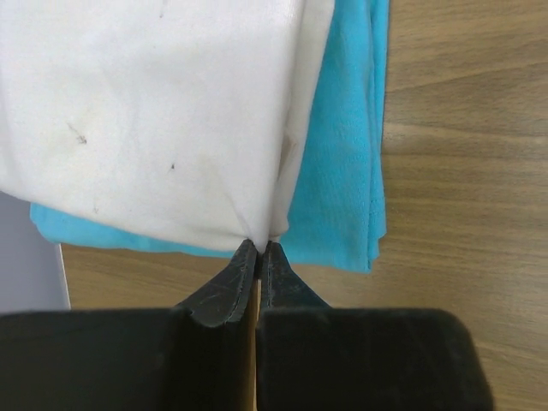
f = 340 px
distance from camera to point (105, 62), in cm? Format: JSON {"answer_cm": 17.9}
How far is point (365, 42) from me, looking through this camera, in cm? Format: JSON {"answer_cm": 14.8}
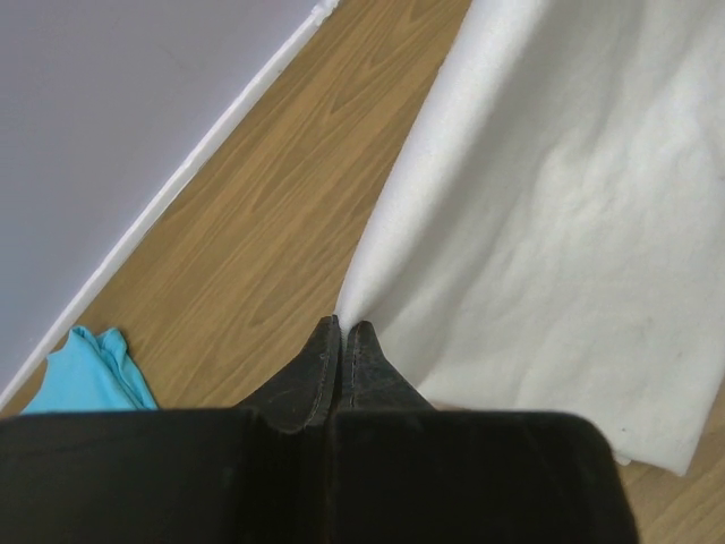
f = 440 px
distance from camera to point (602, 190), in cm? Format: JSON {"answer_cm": 19.1}
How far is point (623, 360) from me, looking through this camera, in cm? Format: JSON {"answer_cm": 19.9}
